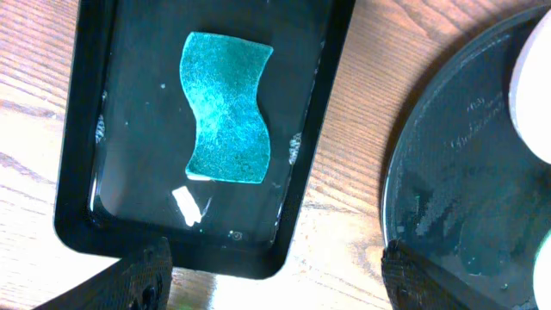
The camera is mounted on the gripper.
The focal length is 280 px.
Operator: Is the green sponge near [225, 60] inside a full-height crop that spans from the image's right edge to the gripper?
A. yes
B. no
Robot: B.
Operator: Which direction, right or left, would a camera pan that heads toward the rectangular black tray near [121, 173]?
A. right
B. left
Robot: B.
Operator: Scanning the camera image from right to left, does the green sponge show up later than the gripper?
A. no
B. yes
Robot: B.
